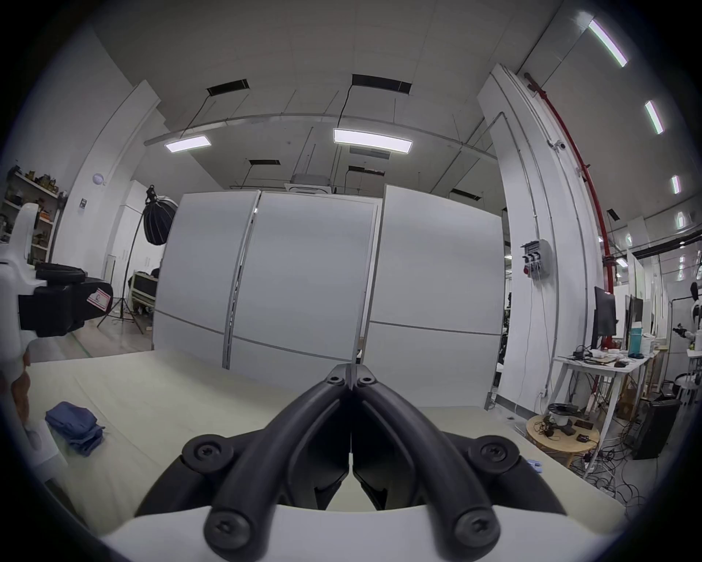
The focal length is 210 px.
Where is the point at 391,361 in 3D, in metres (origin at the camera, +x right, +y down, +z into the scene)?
(0.287, 0.564, 1.388)

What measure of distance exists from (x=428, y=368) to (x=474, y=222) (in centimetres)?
127.1

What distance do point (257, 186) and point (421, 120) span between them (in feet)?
21.734

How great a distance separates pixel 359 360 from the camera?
1.418 m

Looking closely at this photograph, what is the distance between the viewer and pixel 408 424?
62 millimetres

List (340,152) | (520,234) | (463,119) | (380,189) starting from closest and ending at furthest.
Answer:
1. (520,234)
2. (463,119)
3. (340,152)
4. (380,189)

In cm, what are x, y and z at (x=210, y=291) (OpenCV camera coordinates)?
(-113.7, 7.7, 143.6)

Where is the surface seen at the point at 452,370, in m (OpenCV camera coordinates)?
(0.776, 0.678, 1.383)

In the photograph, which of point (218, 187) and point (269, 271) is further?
point (218, 187)

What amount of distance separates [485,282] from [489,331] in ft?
1.322

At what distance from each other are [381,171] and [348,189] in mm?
1609

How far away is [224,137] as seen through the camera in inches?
186.62

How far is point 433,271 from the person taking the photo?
148.6 cm

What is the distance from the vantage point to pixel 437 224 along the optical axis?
154.1 centimetres

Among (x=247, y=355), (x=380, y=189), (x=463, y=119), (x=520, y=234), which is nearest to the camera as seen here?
(x=247, y=355)

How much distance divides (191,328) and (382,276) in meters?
1.618

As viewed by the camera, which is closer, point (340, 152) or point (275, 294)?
point (275, 294)

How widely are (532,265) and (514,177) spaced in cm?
138.1

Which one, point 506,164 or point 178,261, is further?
point 506,164

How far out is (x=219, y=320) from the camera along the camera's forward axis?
1.406 m

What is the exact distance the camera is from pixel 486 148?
328.4 centimetres

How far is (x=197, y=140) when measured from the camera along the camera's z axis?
259.4 centimetres

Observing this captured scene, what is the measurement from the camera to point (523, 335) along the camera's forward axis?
1709mm
